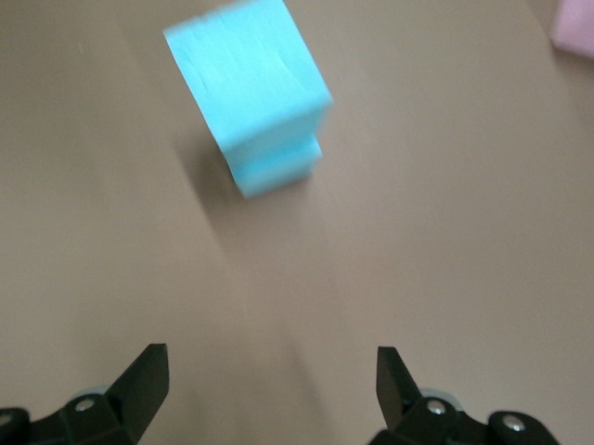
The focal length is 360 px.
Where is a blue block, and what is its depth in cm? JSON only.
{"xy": [242, 56], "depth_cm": 17.2}
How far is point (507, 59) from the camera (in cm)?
31.0
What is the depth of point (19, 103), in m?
0.280
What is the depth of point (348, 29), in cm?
30.0
